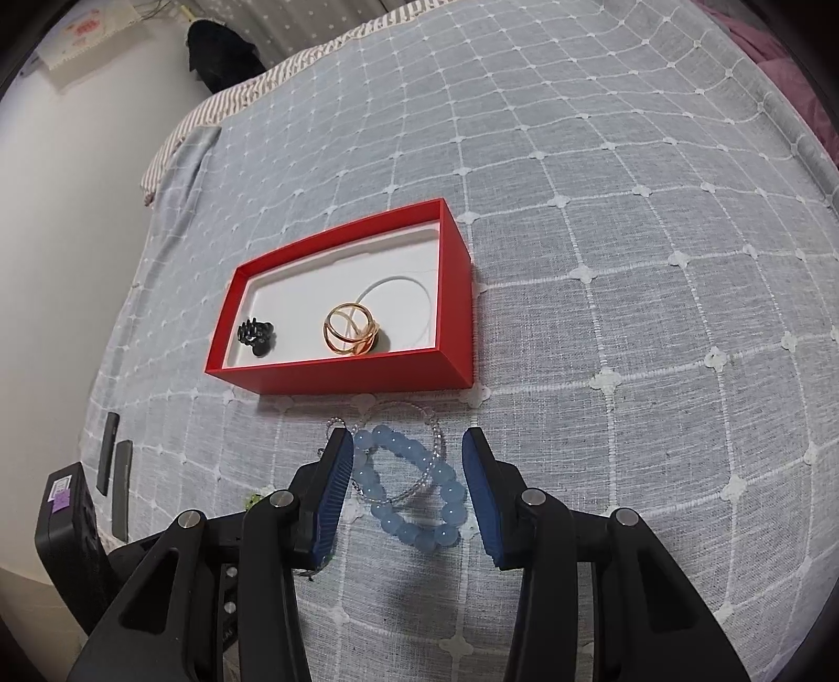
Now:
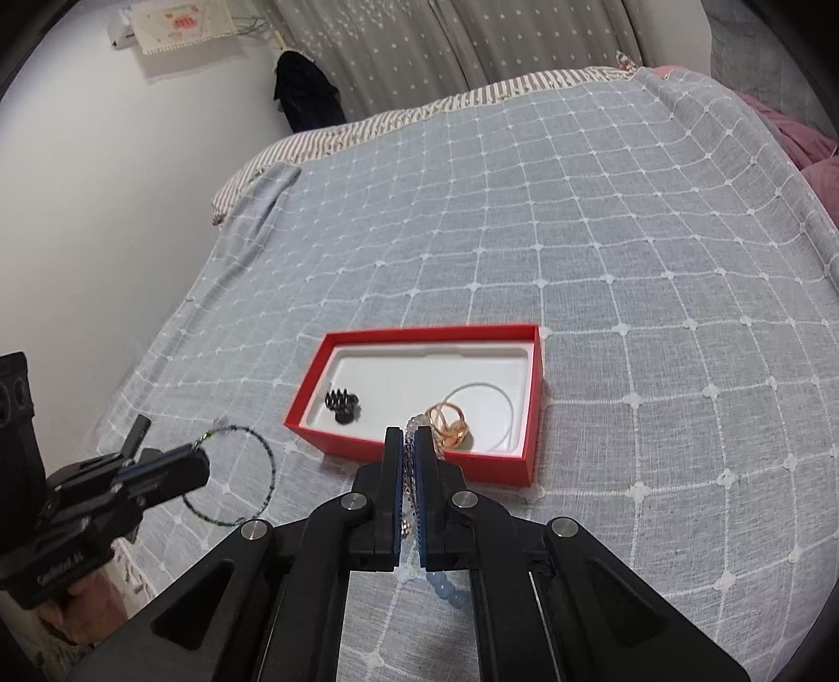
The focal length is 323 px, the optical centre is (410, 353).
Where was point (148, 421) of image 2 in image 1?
[117, 415]
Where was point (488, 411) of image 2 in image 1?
[404, 305]
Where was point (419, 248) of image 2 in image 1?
[336, 167]
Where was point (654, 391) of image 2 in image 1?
[608, 262]
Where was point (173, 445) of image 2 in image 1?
[138, 431]
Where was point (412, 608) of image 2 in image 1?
[364, 551]
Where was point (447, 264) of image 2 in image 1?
[364, 175]
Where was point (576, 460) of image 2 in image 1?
[522, 349]
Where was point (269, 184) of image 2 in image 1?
[191, 150]
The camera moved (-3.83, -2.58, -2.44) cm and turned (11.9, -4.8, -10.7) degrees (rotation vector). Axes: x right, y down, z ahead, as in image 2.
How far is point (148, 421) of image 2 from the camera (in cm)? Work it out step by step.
Match in image 1: (117, 415)
Lens distortion: too large to triangulate
Depth ≈ 45.8 cm
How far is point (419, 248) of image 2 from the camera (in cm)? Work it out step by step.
Match in image 1: (336, 167)
Lens distortion: too large to triangulate
Depth ≈ 44.0 cm
